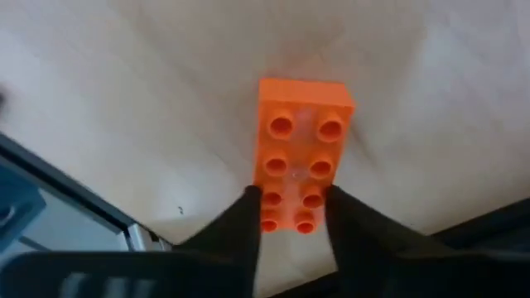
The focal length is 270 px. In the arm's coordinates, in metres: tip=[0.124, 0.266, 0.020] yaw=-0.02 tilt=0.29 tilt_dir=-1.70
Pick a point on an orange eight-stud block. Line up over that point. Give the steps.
Orange eight-stud block: at (300, 158)
Spot straight below the gripper: (291, 195)
Offset right in the image ≈ 0.002 m
Offset up in the image ≈ 0.022 m
Image right, in the arm's axes = (cos(yaw), sin(yaw)) = (cos(-0.02), sin(-0.02)) = (1.000, -0.020)
Image up, in the arm's axes = (-sin(yaw), cos(yaw)) = (0.020, 1.000)
Move = offset right * image right + offset up * image up = 0.002 * (1.000, -0.020) + 0.022 * (0.020, 1.000) = (0.002, 0.022) m
Goal = tip + move = (0.124, 0.266) + (0.002, 0.022) = (0.126, 0.288) m
Length of the move = sqrt(0.002^2 + 0.022^2) = 0.022 m
Already lined up (within 0.02 m)? 0.022 >= 0.02, so no
